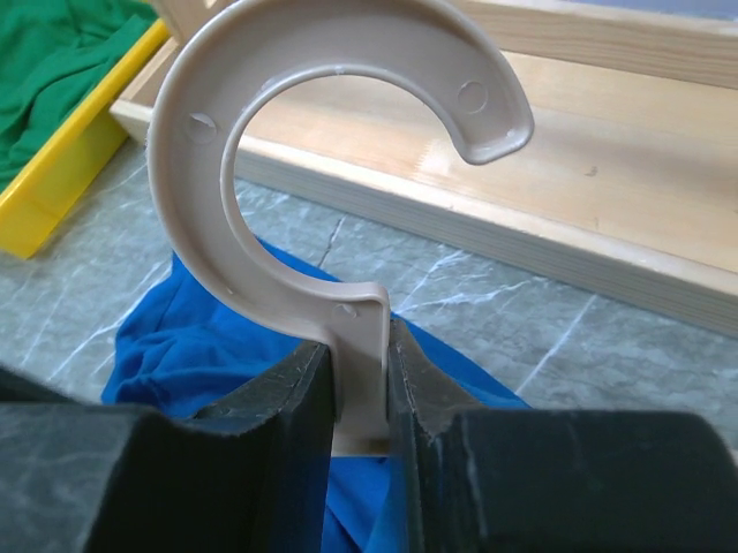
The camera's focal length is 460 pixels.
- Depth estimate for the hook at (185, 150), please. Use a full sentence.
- The distance from the camera to the hook at (185, 150) is 9.1cm.
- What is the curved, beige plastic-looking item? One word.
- hook
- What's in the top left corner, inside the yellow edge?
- green cloth
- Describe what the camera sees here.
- A black gripper holds a beige plastic hook above a grey marbled surface with a blue cloth, a wooden tray and a yellow-edged container holding green fabric.
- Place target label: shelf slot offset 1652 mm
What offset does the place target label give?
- 1652 mm
